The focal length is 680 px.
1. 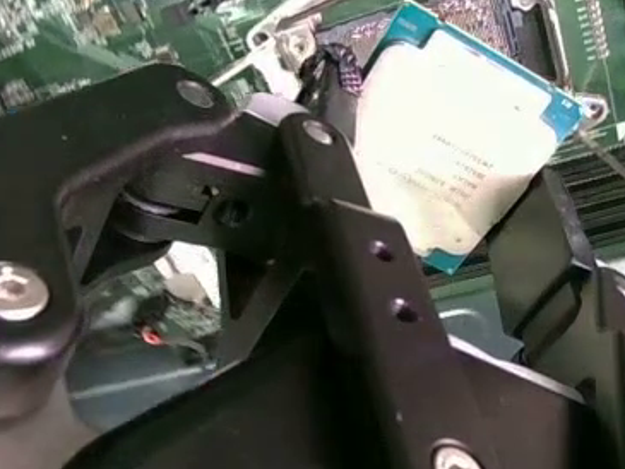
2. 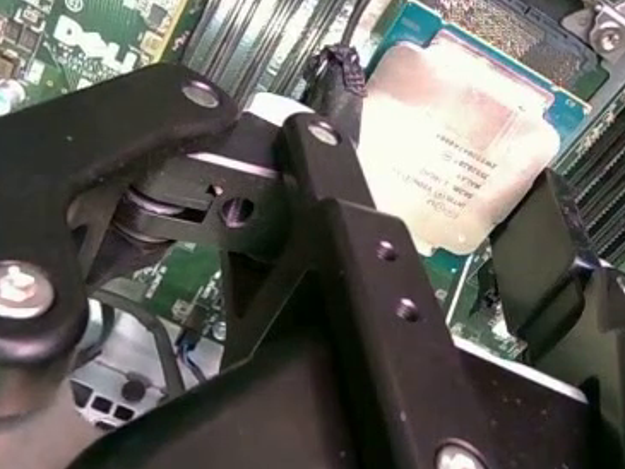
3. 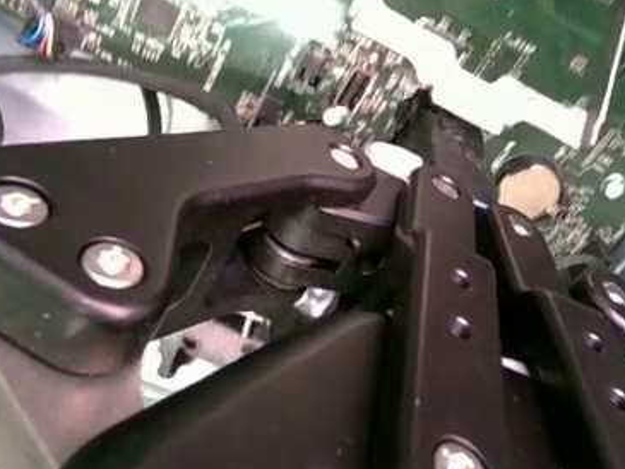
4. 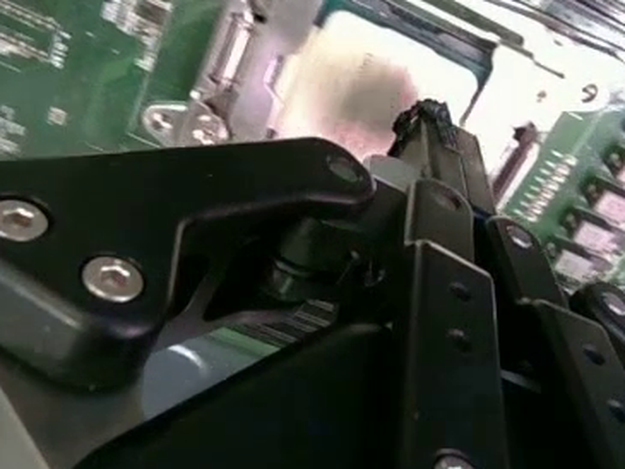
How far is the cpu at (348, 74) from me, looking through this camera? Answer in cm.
16.1 cm
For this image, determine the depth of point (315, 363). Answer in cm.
8.3 cm
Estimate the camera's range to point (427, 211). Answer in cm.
11.6 cm
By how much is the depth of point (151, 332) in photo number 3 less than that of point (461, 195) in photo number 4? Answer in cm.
5.1 cm
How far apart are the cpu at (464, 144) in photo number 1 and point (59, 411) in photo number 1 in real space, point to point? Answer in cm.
10.1 cm
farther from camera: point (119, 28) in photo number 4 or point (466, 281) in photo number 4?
point (119, 28) in photo number 4
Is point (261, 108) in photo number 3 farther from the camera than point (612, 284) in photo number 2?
yes
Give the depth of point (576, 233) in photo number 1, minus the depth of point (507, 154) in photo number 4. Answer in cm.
-3.6 cm
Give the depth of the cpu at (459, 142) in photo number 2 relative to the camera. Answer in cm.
14.5 cm
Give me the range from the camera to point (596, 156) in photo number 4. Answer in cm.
17.2 cm
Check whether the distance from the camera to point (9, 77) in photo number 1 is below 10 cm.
no
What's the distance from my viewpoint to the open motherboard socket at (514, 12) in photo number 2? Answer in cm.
18.2 cm
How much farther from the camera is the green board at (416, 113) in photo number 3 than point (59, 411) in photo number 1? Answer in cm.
9.3 cm
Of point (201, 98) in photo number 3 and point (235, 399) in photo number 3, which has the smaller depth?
point (235, 399) in photo number 3
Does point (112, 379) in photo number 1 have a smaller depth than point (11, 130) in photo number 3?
no
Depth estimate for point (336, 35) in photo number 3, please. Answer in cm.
19.4 cm
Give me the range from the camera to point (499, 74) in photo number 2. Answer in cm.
13.9 cm
